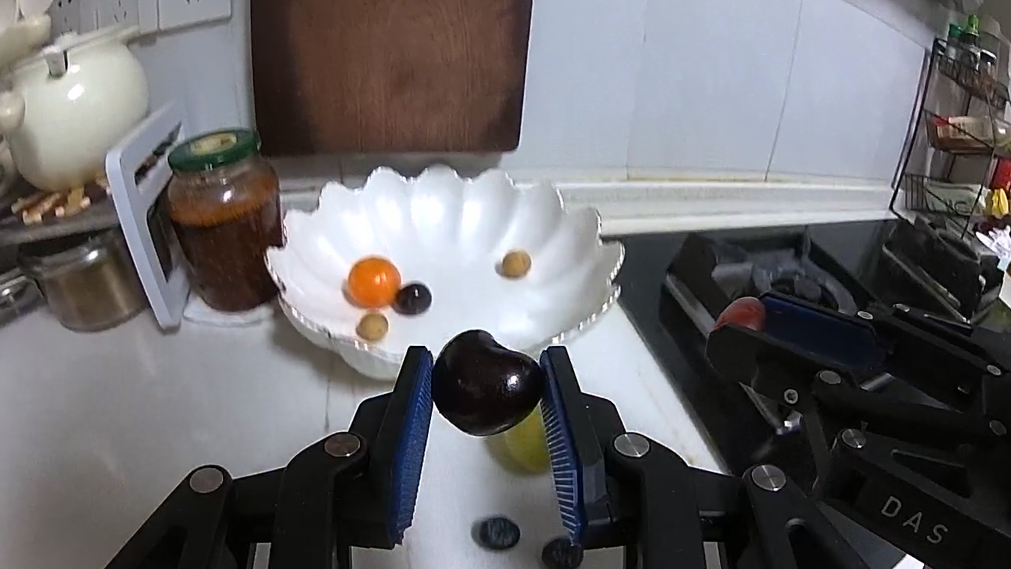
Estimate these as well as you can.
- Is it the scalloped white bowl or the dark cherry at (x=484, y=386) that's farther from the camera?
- The scalloped white bowl
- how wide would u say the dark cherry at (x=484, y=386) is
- 2.8 centimetres
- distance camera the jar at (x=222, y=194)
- 31.4 centimetres
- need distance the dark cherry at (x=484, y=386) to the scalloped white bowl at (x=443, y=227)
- 37.3 centimetres
